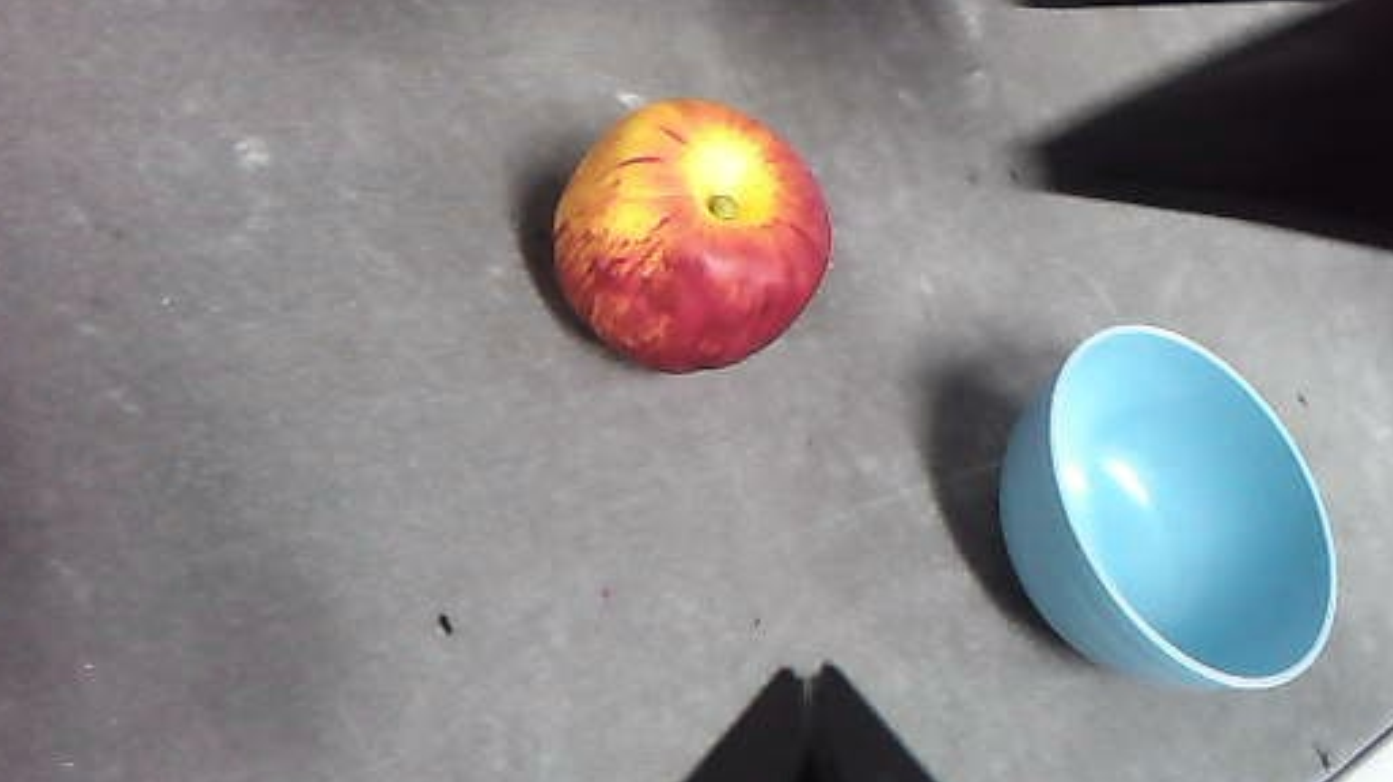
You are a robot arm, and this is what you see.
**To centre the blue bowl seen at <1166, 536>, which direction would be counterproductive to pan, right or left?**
left

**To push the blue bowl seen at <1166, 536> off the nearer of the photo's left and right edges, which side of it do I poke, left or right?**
left

